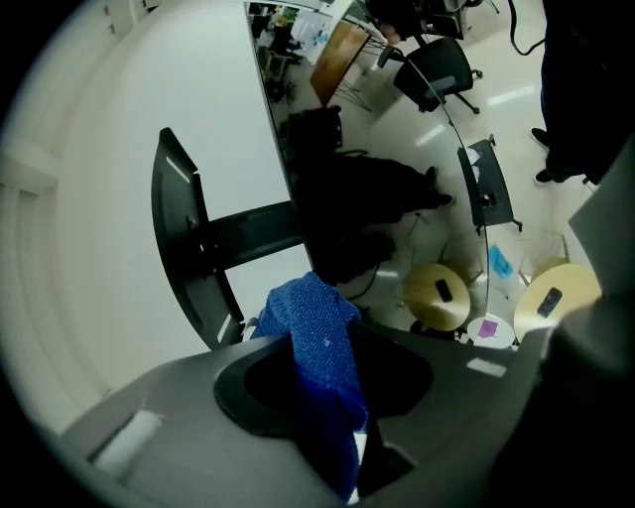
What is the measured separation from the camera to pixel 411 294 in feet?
3.623

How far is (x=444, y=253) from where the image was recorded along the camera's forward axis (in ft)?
4.244

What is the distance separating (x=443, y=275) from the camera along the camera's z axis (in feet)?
2.775

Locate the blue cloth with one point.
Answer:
[313, 318]

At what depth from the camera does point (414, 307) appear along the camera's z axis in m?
1.102

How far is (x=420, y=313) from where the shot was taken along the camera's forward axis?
1.057 m

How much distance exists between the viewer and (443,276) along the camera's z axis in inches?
33.26
